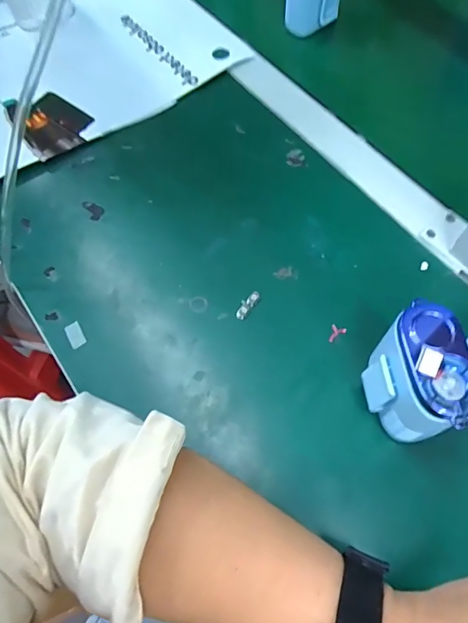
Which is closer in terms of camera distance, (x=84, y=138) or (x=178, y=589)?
(x=178, y=589)

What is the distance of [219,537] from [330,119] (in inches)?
15.24

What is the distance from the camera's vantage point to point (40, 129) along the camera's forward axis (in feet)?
1.435

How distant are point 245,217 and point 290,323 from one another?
10.8 centimetres

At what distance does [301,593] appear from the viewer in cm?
20.7

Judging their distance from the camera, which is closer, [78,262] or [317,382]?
[317,382]

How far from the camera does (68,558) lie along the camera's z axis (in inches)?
8.79

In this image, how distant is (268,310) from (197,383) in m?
0.080

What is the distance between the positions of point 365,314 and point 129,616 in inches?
9.66

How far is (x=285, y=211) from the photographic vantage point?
0.385m

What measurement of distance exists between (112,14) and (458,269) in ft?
1.575

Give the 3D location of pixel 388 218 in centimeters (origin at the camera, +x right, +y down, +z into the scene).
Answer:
(13.4, -8.1, 37.6)

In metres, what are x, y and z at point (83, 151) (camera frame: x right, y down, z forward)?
(-0.145, -0.156, 0.426)

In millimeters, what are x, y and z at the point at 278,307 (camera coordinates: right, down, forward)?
(36, -3, 348)

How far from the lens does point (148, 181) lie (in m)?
0.407

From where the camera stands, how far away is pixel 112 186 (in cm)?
40.6

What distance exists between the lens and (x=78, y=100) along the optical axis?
17.84 inches

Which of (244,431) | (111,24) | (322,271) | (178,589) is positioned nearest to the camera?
(178,589)

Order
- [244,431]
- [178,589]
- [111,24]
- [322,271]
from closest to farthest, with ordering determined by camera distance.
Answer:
[178,589]
[244,431]
[322,271]
[111,24]

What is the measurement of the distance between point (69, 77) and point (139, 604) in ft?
1.596

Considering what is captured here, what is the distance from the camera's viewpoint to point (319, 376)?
327 millimetres

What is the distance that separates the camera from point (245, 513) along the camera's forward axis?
232 millimetres

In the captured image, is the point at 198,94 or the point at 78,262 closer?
the point at 78,262
